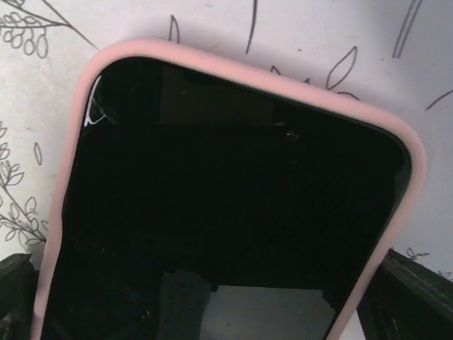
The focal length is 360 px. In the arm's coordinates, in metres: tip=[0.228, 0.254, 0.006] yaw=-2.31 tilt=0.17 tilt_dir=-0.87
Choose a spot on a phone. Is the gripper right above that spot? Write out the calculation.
Phone: at (240, 182)
Spot straight below the gripper: (201, 271)
Offset right in the image ~ 0.010 m
Offset up in the image ~ 0.028 m
Image right, in the arm's axes = (cos(yaw), sin(yaw)) = (cos(-2.31), sin(-2.31)) = (-0.674, -0.739)
Image up, in the arm's axes = (-sin(yaw), cos(yaw)) = (0.739, -0.674)
Move = offset right * image right + offset up * image up = 0.010 * (-0.674, -0.739) + 0.028 * (0.739, -0.674) = (0.014, -0.026) m
Goal = tip + move = (0.228, 0.254) + (0.014, -0.026) = (0.242, 0.228) m
Distance to move = sqrt(0.014**2 + (-0.026)**2) = 0.030 m
Lined up (within 0.02 m)? 0.030 >= 0.02, so no
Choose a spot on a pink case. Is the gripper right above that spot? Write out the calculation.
Pink case: at (164, 50)
Spot straight below the gripper: (201, 271)
Offset right in the image ~ -0.007 m
Offset up in the image ~ 0.058 m
Image right, in the arm's axes = (cos(yaw), sin(yaw)) = (cos(-2.31), sin(-2.31)) = (-0.674, -0.739)
Image up, in the arm's axes = (-sin(yaw), cos(yaw)) = (0.739, -0.674)
Move = offset right * image right + offset up * image up = -0.007 * (-0.674, -0.739) + 0.058 * (0.739, -0.674) = (0.048, -0.034) m
Goal = tip + move = (0.228, 0.254) + (0.048, -0.034) = (0.276, 0.220) m
Distance to move = sqrt(0.048**2 + (-0.034)**2) = 0.059 m
Lined up (within 0.02 m)? 0.059 >= 0.02, so no
